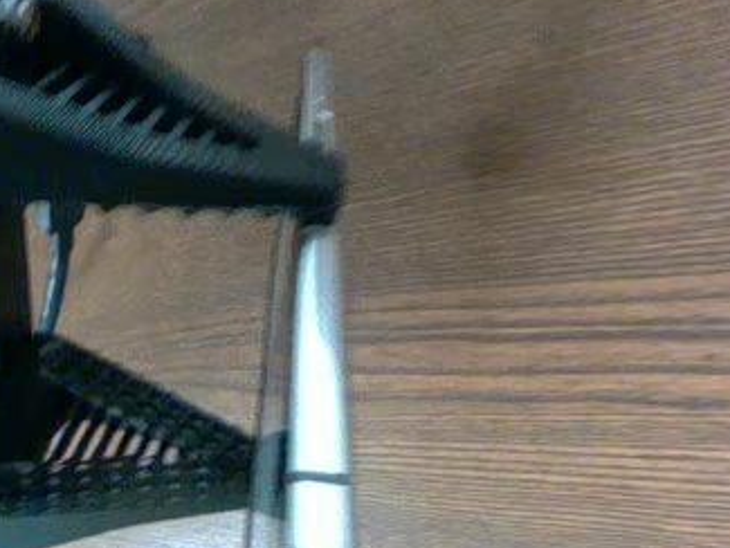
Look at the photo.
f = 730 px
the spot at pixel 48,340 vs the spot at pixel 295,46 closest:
The spot at pixel 48,340
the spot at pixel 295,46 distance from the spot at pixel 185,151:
18.8 centimeters
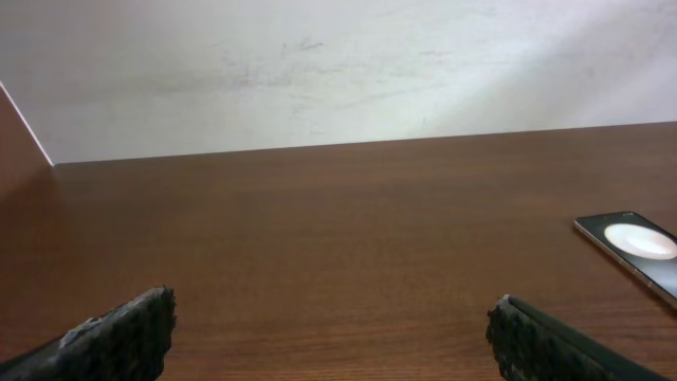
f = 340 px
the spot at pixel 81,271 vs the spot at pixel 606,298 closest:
The spot at pixel 606,298
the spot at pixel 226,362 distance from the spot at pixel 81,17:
56.3 centimeters
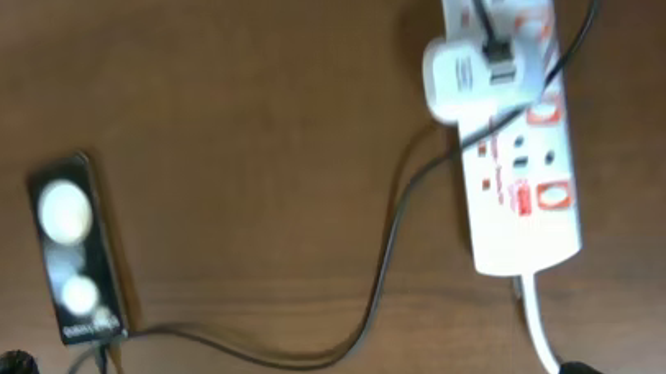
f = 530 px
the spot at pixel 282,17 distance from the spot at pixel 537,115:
20.1 centimeters
